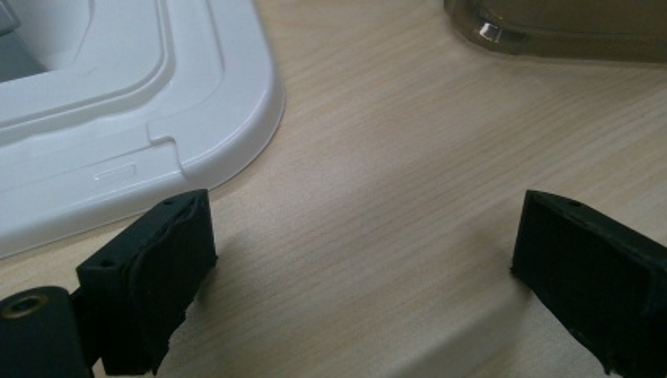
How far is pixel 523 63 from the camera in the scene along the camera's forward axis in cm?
13.7

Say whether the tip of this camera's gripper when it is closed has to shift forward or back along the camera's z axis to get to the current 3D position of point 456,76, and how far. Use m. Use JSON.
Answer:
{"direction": "forward", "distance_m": 0.020}

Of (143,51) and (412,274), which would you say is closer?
(412,274)

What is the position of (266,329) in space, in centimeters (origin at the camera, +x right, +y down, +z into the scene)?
(-1.8, 3.8, 9.3)

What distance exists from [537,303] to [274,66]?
0.368 ft

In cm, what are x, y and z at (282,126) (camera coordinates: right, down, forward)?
(-1.8, -2.2, 12.3)

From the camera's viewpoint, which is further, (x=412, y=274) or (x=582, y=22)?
(x=582, y=22)

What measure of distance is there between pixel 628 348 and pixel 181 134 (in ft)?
0.39

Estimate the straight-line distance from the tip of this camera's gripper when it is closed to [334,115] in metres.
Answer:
0.04

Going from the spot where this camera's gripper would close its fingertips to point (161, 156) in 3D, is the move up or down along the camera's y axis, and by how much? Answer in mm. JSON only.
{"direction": "up", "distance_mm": 17}

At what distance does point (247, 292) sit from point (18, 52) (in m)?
0.11

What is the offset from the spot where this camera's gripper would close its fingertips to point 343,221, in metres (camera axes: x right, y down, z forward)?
(-0.006, 0.003, -0.006)

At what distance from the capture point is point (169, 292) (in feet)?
0.23

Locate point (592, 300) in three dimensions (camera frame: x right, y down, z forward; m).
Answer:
(0.050, 0.021, 0.065)

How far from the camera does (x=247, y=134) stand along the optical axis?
108mm

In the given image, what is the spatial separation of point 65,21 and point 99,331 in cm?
13.5

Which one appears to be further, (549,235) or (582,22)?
(582,22)

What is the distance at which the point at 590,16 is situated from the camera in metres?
0.14

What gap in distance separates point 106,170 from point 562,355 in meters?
0.14

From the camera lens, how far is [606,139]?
121 millimetres

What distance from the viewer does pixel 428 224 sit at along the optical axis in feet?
0.35

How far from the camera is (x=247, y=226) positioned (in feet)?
0.35

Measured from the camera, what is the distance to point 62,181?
0.10 meters

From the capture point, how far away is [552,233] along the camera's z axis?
0.242 feet

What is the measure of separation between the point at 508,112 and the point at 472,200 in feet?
0.13

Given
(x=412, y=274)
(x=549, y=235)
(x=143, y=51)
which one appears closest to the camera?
(x=549, y=235)

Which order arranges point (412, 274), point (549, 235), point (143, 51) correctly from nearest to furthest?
point (549, 235), point (412, 274), point (143, 51)
